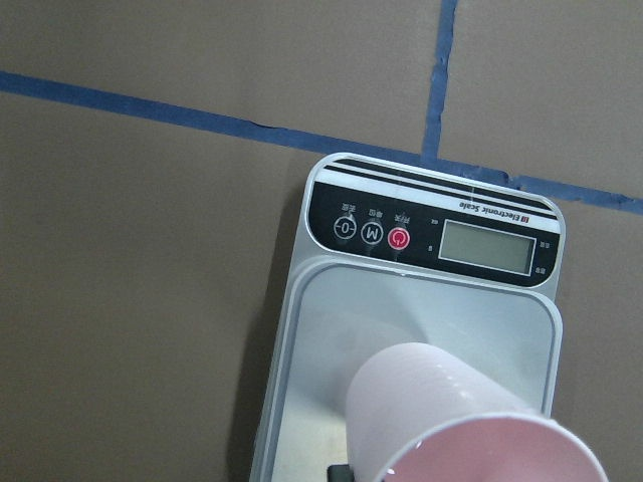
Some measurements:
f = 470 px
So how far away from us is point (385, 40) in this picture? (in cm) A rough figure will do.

26

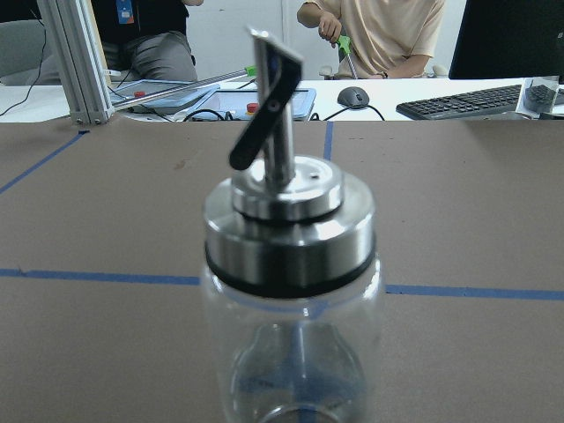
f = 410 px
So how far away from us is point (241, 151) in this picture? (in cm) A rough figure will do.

11

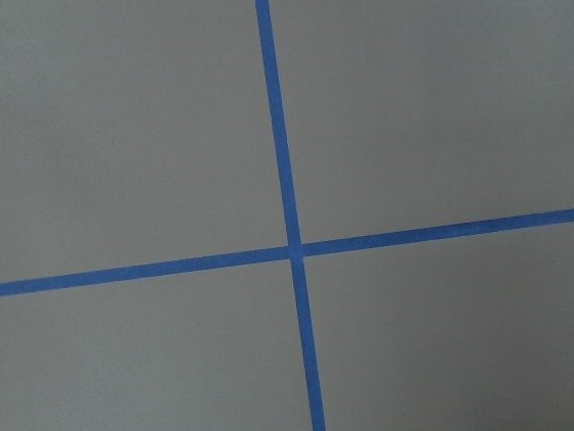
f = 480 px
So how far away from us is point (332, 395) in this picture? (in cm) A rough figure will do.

36

